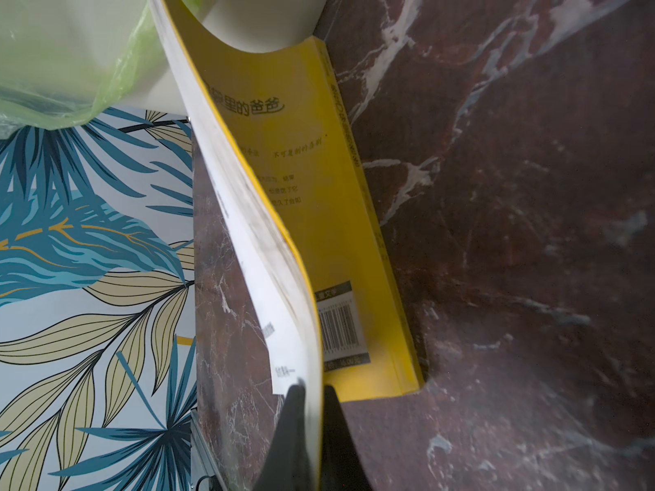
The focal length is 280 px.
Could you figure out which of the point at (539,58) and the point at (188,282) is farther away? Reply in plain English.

The point at (188,282) is the more distant one.

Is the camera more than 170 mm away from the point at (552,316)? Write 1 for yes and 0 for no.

0

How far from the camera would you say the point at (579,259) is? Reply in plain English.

93 mm from the camera.

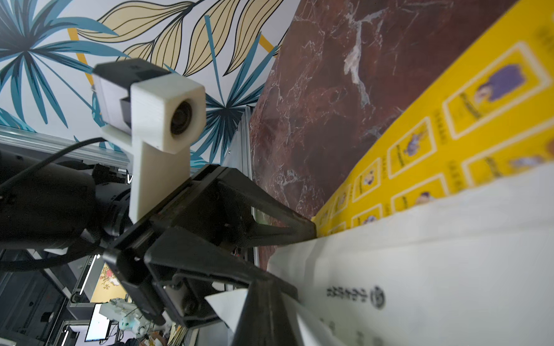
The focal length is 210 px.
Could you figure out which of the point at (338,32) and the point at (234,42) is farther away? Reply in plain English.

The point at (234,42) is the more distant one.

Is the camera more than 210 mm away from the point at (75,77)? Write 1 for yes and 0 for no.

1

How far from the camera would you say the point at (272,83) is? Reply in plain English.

402 mm from the camera.

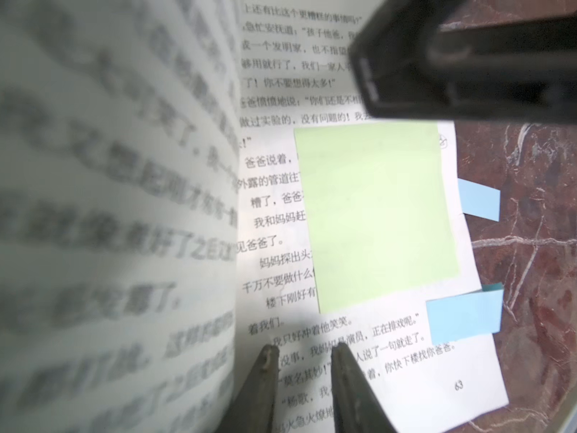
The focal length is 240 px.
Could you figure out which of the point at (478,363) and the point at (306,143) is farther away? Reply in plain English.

The point at (478,363) is the more distant one.

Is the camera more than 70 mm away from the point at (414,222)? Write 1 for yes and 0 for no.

1

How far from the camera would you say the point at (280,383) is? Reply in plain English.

112 mm from the camera.

